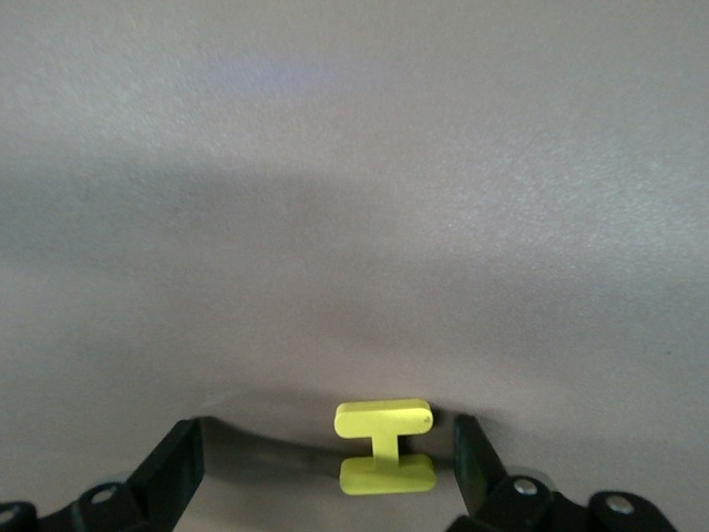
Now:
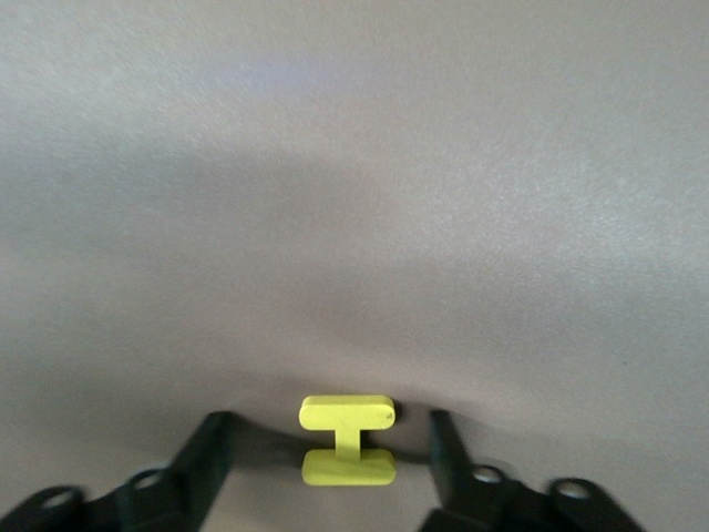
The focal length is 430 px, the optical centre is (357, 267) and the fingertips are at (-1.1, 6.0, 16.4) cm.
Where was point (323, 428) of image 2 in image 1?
[359, 435]
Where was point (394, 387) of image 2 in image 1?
[430, 390]
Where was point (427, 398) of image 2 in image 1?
[463, 399]
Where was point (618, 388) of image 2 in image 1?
[662, 379]
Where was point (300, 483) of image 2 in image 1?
[338, 493]
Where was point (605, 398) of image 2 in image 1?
[649, 390]
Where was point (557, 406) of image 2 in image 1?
[599, 400]
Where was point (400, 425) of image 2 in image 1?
[438, 429]
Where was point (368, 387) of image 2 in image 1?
[403, 391]
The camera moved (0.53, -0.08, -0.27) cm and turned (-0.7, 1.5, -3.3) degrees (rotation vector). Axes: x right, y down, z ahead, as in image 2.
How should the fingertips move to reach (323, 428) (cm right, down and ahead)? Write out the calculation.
Match in image 1: (359, 435)
Lens distortion: small
Corrected for the turn = (359, 435) rotated by (0.7, -1.5, 3.3) degrees = (338, 429)
Disparity in x = 338 − 323 = 15 px
Pixels from centre = 338 − 357 = -19 px
Depth = (focal length × move right − pixels from centre × move ahead) / disparity = (430 × 0.53 − (-19) × (-0.27)) / 15 = (227.9 − 5.13) / 15 = 222.77 / 15 = 14.9 cm
Right of the camera = (x − centre x) × depth / focal length = (323 − 357) × 14.9 / 430 = -1.2 cm
Down from the camera = (y − centre y) × depth / focal length = (428 − 267) × 14.9 / 430 = 5.6 cm
Offset = (right, down, depth) − fingertips = (-1.2, 5.6, 14.9) − (-1.1, 6.0, 16.4) = (-0.1, -0.4, -1.5) cm
Between the fingers? yes
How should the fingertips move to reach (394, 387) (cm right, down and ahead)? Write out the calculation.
Match in image 1: (430, 390)
Lens distortion: small
Corrected for the turn = (430, 390) rotated by (0.7, -1.5, 3.3) degrees = (411, 388)
Disparity in x = 411 − 394 = 17 px
Pixels from centre = 411 − 357 = 54 px
Depth = (focal length × move right − pixels from centre × move ahead) / disparity = (430 × 0.53 − 54 × (-0.27)) / 17 = (227.9 − (-14.58)) / 17 = 242.48 / 17 = 14.3 cm
Right of the camera = (x − centre x) × depth / focal length = (394 − 357) × 14.3 / 430 = 1.2 cm
Down from the camera = (y − centre y) × depth / focal length = (387 − 267) × 14.3 / 430 = 4.0 cm
Offset = (right, down, depth) − fingertips = (1.2, 4.0, 14.3) − (-1.1, 6.0, 16.4) = (2.3, -2.0, -2.1) cm
Between the fingers? no
